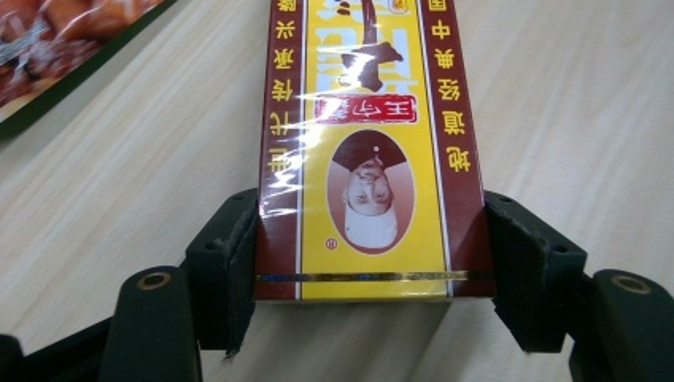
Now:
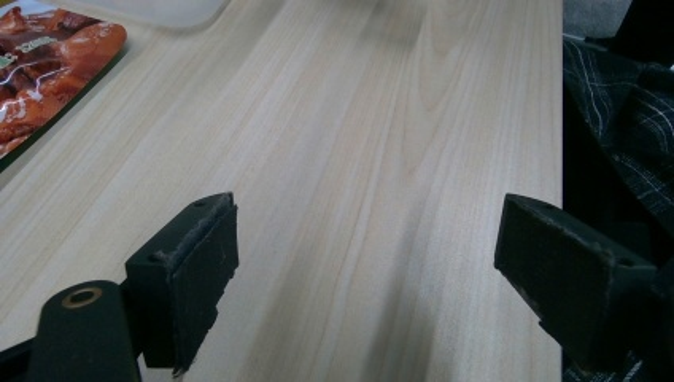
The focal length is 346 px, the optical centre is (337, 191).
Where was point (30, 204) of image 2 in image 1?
[171, 69]
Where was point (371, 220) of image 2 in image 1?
[535, 161]
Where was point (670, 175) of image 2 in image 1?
out of view
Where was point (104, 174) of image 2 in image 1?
[244, 50]
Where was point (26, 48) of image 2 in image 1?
out of view
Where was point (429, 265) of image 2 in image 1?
[598, 226]
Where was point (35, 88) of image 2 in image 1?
out of view
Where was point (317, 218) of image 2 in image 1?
hidden
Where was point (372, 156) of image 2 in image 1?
[547, 86]
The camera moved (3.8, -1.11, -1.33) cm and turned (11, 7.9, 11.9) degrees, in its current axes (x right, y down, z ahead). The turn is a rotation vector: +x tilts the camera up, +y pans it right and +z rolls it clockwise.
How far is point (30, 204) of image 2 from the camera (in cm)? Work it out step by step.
In image 1: (171, 69)
Lens distortion: small
Corrected for the turn = (171, 69) rotated by (-11, -7.9, -11.9) degrees = (100, 175)
Disparity in x = 100 - 30 = 70 px
Pixels from centre = 100 - 337 = -237 px
Depth = (focal length · move right - pixels from centre · move ahead) / disparity = (346 · 3.8 - (-237) · (-1.33)) / 70 = (1314.8 - 315.21) / 70 = 999.59 / 70 = 14.3 cm
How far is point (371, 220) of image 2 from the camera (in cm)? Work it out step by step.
In image 1: (535, 161)
Lens distortion: small
Corrected for the turn = (535, 161) rotated by (-11, -7.9, -11.9) degrees = (472, 194)
Disparity in x = 472 - 371 = 101 px
Pixels from centre = 472 - 337 = 135 px
Depth = (focal length · move right - pixels from centre · move ahead) / disparity = (346 · 3.8 - 135 · (-1.33)) / 101 = (1314.8 - (-179.55)) / 101 = 1494.35 / 101 = 14.8 cm
